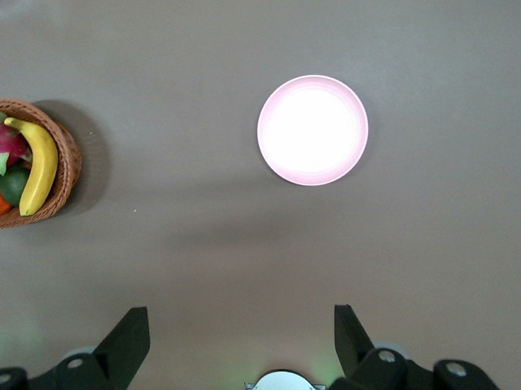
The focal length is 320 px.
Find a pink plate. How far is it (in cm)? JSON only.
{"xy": [313, 130], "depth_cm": 57.7}
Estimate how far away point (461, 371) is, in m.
0.092
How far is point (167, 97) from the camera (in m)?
0.614
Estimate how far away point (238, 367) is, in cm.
72.3
